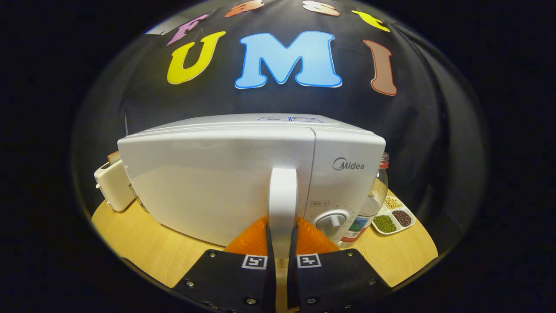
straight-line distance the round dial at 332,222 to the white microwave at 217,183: 12.6 centimetres
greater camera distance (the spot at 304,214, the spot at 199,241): the spot at 199,241
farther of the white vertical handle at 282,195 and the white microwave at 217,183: the white microwave
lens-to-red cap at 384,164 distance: 14.1 centimetres
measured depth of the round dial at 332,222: 13.2 centimetres
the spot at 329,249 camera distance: 7.8 centimetres
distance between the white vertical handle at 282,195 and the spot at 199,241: 24.4 centimetres
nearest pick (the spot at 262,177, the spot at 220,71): the spot at 262,177
